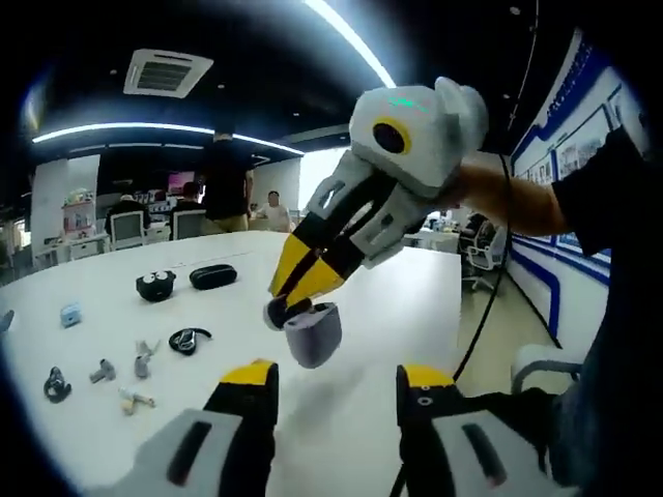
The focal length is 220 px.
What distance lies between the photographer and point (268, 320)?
13.5 cm

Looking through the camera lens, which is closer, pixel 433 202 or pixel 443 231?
pixel 433 202

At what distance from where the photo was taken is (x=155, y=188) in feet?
14.147

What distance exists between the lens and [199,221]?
171.9 cm

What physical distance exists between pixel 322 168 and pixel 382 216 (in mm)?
5809

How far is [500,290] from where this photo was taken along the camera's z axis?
2.390m

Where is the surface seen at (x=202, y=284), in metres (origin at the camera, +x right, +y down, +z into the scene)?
(-0.225, 0.039, 0.316)

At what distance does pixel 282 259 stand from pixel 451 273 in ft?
1.470

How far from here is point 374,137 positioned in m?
0.119

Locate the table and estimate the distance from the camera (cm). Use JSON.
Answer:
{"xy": [373, 300], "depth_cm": 31.7}

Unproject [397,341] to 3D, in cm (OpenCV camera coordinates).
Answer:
(6.4, 8.4, 21.2)

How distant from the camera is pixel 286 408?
12.2 cm

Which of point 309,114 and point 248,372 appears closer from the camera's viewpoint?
point 248,372

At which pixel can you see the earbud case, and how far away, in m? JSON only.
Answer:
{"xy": [312, 333], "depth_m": 0.125}

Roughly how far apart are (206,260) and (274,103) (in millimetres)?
3487

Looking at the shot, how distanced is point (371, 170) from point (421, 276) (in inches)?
13.66

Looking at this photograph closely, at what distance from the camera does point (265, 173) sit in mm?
6096

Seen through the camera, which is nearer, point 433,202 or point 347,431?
point 347,431

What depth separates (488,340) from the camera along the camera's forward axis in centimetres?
132.3
